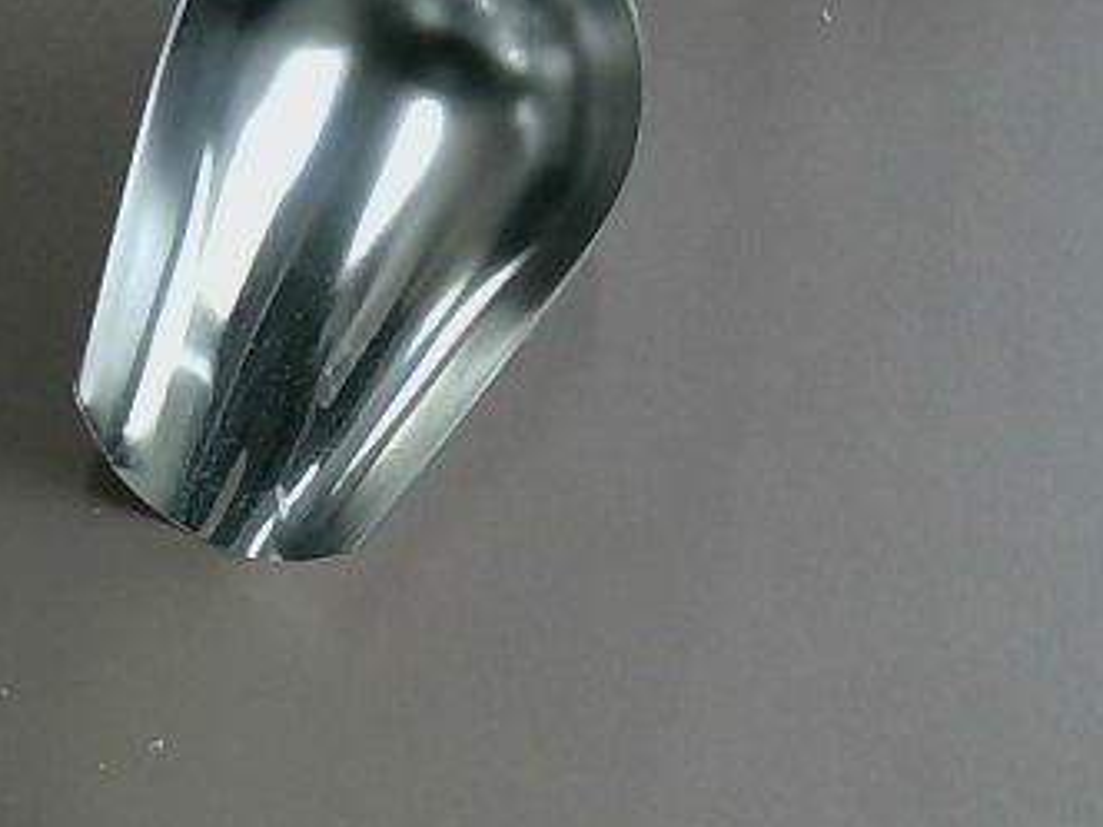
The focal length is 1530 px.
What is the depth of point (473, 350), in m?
0.34
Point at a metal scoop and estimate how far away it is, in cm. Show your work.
Position in the image: (357, 197)
Edge pixels: (143, 104), (587, 252)
Size in the image = sqrt((587 - 143)^2 + (252 - 104)^2) = 468 px
Actual size ≈ 9.8 cm
Depth = focal length * actual size / size in the image = 1530 * 9.8 / 468 = 32.0 cm
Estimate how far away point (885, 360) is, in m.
0.36
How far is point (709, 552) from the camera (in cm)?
35.6
